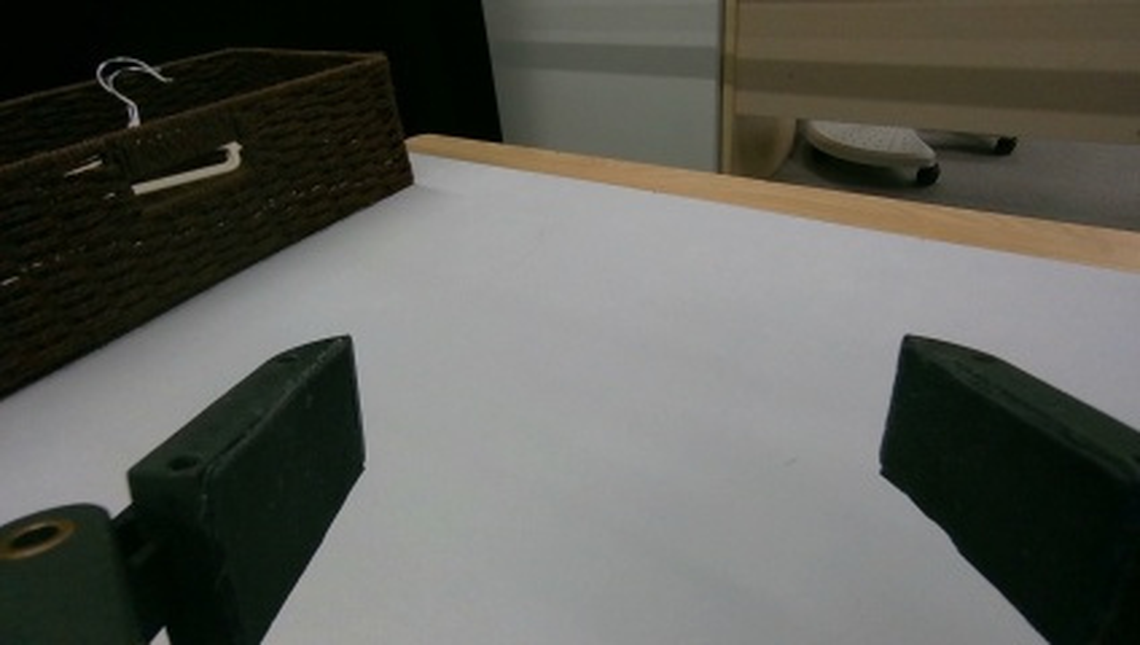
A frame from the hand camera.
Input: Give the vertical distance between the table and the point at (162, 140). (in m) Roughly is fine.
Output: It's 0.11 m up.
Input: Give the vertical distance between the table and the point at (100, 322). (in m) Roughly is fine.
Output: It's 0.02 m up.
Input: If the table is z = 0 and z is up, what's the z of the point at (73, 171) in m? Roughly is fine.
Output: It's 0.11 m up.
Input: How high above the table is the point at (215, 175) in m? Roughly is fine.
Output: Its height is 0.08 m.
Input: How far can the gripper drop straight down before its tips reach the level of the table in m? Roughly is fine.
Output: I'd estimate 0.14 m.
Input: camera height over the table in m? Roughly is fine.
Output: The camera is at 0.21 m.
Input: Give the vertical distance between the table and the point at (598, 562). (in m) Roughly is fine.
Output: Its height is 0.00 m.
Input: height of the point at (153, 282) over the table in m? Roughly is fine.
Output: It's 0.03 m up.
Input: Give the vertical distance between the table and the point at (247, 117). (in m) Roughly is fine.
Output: Its height is 0.11 m.
